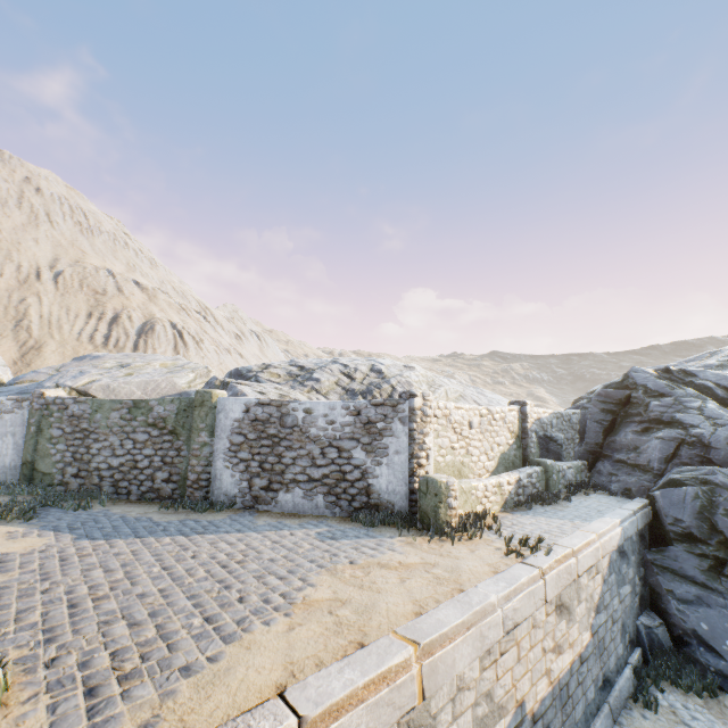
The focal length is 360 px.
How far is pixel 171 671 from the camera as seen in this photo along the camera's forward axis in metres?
3.61

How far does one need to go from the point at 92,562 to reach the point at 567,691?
833 cm

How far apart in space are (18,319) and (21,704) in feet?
149

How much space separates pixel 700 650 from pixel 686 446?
534cm

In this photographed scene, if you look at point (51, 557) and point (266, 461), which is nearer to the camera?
point (51, 557)

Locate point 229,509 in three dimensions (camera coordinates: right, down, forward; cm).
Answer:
(-363, 390, 980)

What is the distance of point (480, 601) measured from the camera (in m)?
4.85

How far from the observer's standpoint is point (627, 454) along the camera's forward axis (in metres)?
13.1

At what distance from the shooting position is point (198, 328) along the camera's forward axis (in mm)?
51750

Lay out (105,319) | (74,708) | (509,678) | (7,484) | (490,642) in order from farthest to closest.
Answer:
(105,319), (7,484), (509,678), (490,642), (74,708)

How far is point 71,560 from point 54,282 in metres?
51.8

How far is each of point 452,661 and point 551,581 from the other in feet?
9.22

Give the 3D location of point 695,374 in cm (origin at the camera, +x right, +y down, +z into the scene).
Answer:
(1211, 39, 1329)

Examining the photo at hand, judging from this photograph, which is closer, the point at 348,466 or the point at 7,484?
the point at 348,466

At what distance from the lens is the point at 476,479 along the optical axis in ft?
32.1

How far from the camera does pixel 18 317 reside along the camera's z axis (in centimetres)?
3594

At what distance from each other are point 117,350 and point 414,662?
42.8 m

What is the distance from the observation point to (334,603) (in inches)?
196

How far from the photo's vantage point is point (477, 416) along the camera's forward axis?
1126 cm

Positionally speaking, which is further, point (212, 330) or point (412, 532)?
point (212, 330)

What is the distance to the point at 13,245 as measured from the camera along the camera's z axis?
46094 mm

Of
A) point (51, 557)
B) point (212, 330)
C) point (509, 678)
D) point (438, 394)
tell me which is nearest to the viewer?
point (509, 678)

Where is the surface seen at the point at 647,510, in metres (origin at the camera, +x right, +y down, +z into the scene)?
(8.34, 4.29, 10.70)
